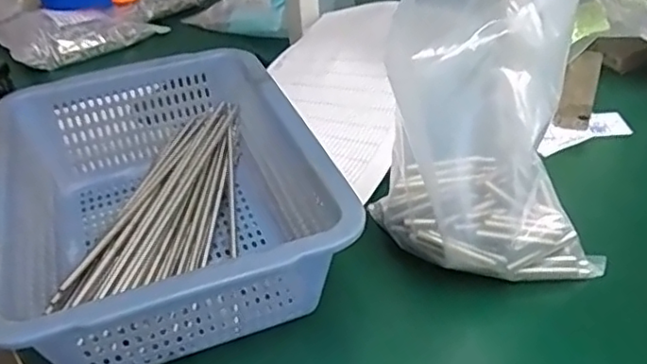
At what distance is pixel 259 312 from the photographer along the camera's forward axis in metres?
0.41

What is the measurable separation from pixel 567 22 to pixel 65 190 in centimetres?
44.1

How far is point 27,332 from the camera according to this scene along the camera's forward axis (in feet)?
1.06

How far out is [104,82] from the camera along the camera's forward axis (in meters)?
0.56

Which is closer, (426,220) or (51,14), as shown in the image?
(426,220)

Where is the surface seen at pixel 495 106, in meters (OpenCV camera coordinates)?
(0.105, -0.046, 0.378)

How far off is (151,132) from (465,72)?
351mm

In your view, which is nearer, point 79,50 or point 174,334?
point 174,334

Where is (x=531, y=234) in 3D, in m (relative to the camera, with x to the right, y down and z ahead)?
(0.145, 0.036, 0.431)

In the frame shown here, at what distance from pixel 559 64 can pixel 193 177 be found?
0.989 ft

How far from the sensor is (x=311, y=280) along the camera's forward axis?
1.334 feet

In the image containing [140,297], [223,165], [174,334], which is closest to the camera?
[140,297]

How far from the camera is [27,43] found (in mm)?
822

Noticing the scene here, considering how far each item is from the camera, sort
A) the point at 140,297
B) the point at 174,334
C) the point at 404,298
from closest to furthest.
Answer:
the point at 140,297 < the point at 174,334 < the point at 404,298

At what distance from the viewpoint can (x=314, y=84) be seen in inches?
26.46

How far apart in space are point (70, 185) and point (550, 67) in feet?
1.39

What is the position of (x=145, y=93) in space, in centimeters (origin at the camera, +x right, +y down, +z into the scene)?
(-16.6, -8.3, 58.2)

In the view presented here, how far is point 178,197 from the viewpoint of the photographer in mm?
509

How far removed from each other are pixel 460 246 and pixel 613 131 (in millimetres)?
288

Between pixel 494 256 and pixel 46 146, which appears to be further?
pixel 46 146

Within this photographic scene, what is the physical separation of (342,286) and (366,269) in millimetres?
24

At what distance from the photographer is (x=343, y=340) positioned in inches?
19.99

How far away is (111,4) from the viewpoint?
92.2 centimetres
